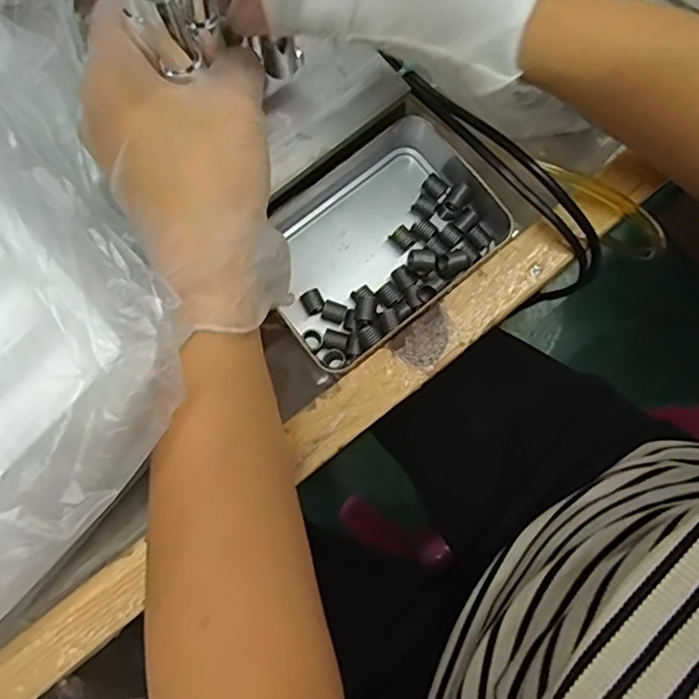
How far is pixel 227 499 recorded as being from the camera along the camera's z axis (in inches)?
8.56

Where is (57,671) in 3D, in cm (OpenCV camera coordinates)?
(-13.7, 15.1, 27.3)

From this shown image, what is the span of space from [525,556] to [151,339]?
0.908 feet

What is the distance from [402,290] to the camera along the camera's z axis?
12.83 inches

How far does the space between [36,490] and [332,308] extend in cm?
17.6

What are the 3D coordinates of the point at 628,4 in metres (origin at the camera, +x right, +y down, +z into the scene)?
(0.117, -0.144, 0.244)

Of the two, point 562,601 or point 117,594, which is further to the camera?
point 562,601

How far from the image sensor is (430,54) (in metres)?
0.243

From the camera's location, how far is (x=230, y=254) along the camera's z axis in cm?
21.8

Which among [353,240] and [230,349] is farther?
[353,240]

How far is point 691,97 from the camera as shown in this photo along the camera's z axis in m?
0.253

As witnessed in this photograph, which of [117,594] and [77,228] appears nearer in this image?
[77,228]

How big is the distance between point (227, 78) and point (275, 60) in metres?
0.059

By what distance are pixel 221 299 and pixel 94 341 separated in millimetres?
47

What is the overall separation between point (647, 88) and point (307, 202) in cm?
17.9

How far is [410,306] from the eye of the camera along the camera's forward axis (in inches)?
12.60

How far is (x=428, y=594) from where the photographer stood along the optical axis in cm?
41.7

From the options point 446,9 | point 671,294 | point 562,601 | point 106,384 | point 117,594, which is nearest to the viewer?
point 106,384

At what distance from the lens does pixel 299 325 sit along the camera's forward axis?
32.9 cm

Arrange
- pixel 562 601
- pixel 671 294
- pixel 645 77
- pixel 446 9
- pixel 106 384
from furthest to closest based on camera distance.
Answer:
pixel 671 294 → pixel 562 601 → pixel 645 77 → pixel 446 9 → pixel 106 384

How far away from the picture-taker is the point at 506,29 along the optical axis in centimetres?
23.2

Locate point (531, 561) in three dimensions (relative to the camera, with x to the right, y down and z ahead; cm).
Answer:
(11.0, 12.9, 35.4)
